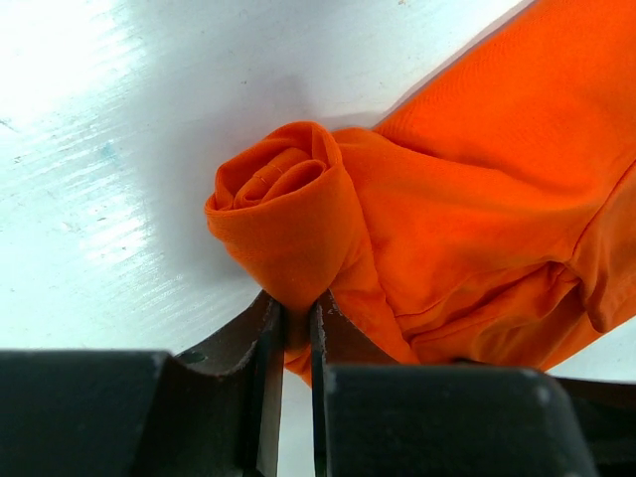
Is the orange t-shirt located at (467, 226) leftward or rightward of the gripper? Right.
Still short of the orange t-shirt located at (467, 226) after the jaws advance 14 millimetres straight ahead? True or false? True.
